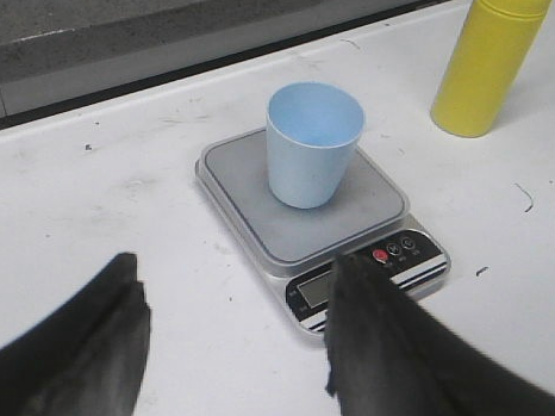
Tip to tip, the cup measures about 98 millimeters.
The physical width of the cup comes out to 66 millimeters.
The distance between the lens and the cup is 482 millimeters.
